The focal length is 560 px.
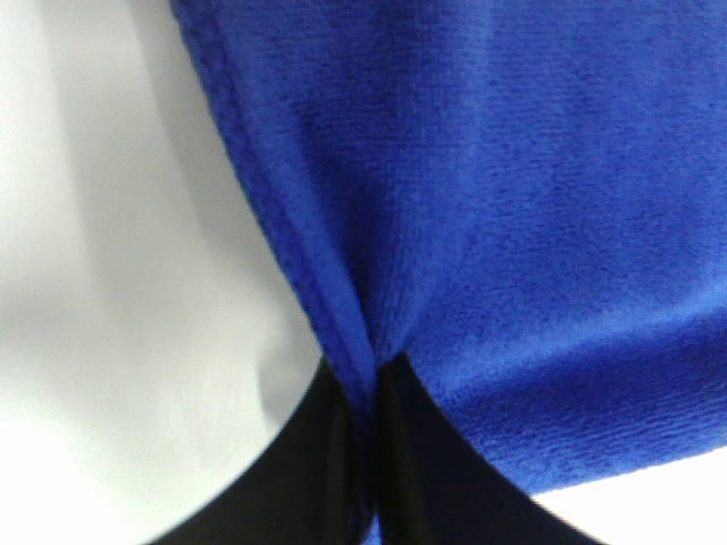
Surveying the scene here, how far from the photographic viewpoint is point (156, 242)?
0.353 ft

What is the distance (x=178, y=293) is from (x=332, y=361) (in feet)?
0.115

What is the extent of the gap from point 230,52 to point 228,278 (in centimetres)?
4.4

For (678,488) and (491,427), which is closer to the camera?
(491,427)

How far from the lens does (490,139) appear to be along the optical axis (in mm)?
113

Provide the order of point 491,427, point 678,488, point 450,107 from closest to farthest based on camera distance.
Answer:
point 450,107
point 491,427
point 678,488

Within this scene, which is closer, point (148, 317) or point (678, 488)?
point (148, 317)

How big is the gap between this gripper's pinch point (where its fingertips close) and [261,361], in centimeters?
2.3

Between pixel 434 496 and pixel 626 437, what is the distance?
88 mm

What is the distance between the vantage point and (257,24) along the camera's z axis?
0.097 m

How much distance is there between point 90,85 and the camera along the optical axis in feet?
0.310

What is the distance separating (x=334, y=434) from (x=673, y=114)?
99 millimetres

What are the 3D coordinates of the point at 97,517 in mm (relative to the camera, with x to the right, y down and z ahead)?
(-61, 62, 130)

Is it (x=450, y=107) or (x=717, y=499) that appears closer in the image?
(x=450, y=107)

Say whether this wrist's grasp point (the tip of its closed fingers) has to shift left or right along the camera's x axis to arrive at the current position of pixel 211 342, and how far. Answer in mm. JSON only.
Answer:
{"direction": "left", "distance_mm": 32}

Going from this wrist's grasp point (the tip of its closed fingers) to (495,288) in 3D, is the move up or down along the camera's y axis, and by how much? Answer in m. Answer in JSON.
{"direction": "up", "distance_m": 0.023}

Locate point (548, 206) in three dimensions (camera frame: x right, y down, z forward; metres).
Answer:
(0.040, -0.009, 0.120)

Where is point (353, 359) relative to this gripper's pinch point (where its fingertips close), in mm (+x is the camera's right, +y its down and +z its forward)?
(-1, -11, -19)

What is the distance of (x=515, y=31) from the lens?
0.358 feet

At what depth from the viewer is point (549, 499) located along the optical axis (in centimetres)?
16.7

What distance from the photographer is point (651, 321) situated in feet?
0.448

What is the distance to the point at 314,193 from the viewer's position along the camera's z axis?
10.5cm

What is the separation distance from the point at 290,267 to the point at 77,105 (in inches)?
1.77

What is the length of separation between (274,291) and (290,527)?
0.061m

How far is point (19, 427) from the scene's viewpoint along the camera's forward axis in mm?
116

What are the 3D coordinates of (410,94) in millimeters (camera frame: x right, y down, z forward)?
(9, -28, 103)

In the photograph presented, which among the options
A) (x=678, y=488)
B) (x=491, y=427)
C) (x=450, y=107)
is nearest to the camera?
(x=450, y=107)
